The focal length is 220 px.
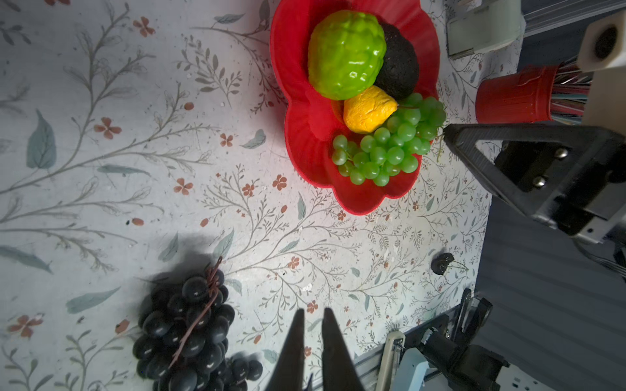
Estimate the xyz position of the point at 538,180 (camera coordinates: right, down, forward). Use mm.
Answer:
(164, -10, 160)

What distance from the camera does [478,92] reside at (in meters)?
0.471

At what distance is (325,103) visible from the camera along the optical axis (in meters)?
0.261

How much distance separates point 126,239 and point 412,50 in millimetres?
338

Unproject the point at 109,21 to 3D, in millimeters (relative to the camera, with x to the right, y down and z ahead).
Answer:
(-143, -114, 153)

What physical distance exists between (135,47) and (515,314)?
92.5 cm

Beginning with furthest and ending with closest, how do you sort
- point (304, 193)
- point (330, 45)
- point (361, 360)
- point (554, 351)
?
point (554, 351) → point (361, 360) → point (304, 193) → point (330, 45)

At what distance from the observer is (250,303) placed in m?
0.248

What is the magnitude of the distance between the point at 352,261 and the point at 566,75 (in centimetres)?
47.1

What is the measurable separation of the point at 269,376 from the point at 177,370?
152 millimetres

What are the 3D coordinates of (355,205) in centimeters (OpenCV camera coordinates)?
(4.9, 1.0, 25.5)

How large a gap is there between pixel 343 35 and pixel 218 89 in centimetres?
11.9

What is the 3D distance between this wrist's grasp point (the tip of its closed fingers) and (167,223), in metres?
0.162

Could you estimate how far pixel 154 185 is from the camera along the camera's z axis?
18.2cm

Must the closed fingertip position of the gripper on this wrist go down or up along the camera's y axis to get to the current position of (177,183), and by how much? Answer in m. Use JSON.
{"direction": "up", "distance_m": 0.061}

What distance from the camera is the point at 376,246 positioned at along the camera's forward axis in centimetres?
35.9

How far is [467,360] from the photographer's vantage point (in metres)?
0.419

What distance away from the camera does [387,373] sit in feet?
1.348

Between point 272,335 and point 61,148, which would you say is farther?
point 272,335

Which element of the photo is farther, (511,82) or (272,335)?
(511,82)

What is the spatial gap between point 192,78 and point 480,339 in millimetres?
933

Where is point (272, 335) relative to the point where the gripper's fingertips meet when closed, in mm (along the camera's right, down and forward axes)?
(-49, 110, 177)

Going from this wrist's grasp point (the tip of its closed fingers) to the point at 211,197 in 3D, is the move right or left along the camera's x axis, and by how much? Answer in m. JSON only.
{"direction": "left", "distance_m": 0.096}

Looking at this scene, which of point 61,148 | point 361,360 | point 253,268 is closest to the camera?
point 61,148

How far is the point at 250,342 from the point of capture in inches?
10.03

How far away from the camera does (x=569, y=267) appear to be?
0.531 metres

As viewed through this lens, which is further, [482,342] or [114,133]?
[482,342]
